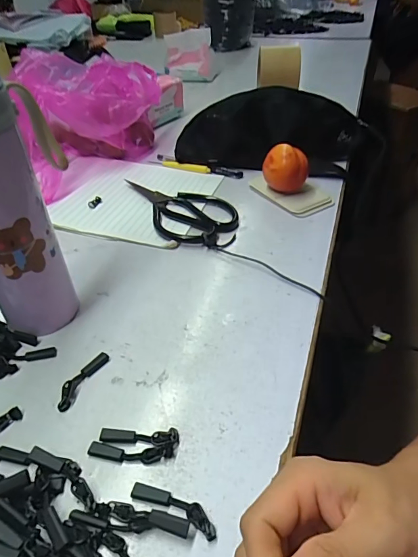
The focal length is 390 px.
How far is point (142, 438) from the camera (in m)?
0.264
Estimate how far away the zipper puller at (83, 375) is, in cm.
30.5
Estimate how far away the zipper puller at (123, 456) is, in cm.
26.0
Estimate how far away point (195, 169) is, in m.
0.574
